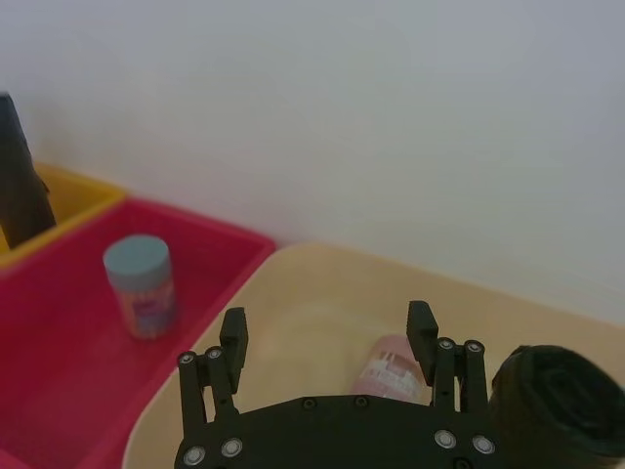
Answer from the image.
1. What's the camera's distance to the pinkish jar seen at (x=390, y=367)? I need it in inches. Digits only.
13.0
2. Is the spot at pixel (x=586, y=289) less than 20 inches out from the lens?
Yes.
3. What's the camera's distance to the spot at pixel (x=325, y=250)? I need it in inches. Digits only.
13.6
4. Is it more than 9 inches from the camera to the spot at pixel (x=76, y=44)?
Yes.
